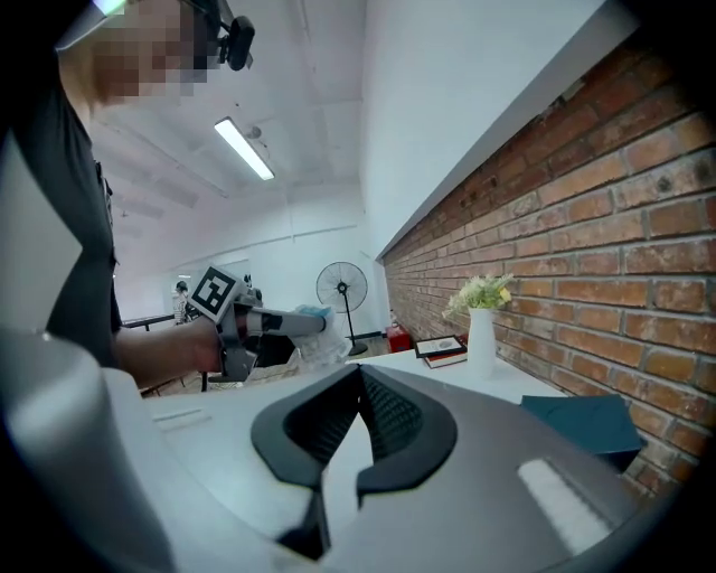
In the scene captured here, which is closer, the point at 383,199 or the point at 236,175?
the point at 383,199

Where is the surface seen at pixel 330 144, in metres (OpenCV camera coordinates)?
(-0.457, -2.143, 2.161)

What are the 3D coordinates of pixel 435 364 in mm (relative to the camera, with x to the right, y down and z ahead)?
(287, 308, 575)

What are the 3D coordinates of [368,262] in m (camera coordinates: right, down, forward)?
(0.158, -0.392, 3.131)

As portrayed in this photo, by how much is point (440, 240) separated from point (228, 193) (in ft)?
14.335

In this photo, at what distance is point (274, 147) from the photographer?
1968mm

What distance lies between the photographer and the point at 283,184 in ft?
9.867

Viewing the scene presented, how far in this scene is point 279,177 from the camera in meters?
2.747

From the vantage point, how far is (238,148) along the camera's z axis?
1.435 metres

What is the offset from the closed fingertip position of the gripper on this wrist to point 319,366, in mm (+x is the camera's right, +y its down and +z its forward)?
(-56, 76, 135)

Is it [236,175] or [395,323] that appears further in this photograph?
[236,175]

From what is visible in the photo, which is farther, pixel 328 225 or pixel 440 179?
pixel 328 225

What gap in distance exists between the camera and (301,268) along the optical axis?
123.19 inches

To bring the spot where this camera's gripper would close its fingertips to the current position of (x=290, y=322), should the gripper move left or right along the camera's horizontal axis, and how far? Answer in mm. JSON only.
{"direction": "left", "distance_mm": 85}

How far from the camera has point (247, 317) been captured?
0.194 meters

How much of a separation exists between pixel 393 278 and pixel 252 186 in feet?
11.553

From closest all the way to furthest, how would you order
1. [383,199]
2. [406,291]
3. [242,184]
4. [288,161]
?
[383,199], [406,291], [288,161], [242,184]

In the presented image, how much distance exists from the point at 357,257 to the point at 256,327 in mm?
2986

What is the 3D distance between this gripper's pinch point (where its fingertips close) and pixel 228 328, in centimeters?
16.7

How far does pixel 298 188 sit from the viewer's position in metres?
3.084

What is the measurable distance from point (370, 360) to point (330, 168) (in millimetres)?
3277

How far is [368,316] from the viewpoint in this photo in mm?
3127

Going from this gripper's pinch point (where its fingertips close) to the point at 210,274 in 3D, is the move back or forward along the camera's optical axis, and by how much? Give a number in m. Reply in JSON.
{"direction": "forward", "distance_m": 0.074}

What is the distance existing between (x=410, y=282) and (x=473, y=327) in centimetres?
115.1

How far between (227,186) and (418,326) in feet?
14.170

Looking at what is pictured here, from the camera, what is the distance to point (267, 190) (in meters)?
3.078

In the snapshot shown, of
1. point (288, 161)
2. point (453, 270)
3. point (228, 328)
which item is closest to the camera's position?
point (228, 328)
